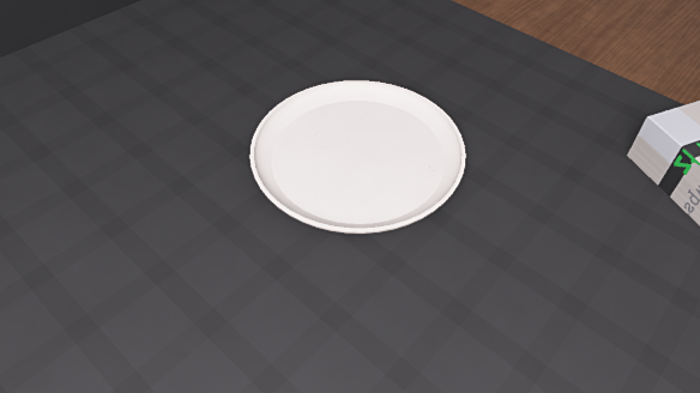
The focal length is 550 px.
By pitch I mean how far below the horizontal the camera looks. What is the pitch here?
about 49°

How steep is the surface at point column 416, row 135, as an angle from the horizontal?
about 0°

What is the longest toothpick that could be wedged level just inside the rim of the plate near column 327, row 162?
about 14 cm

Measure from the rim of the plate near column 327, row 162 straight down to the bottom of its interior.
about 1 cm

